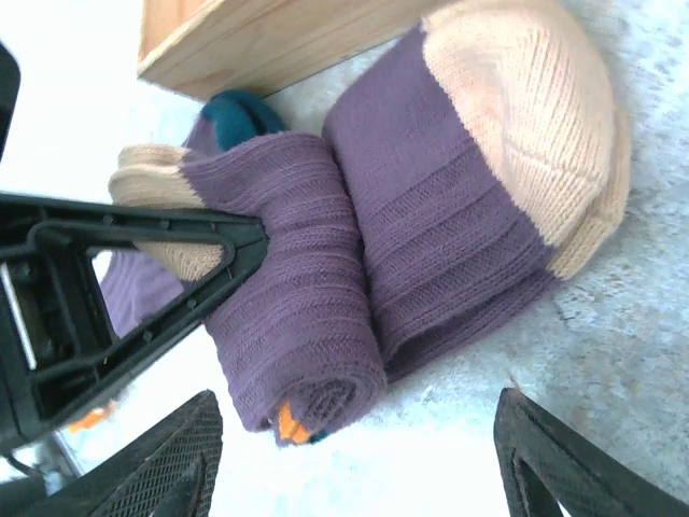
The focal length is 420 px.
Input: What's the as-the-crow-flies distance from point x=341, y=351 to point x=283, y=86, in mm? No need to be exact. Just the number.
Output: 131
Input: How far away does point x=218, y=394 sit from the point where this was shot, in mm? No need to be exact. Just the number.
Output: 214
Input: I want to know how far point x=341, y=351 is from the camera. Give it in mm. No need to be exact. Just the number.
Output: 106
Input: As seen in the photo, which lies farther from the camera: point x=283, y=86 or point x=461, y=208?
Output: point x=283, y=86
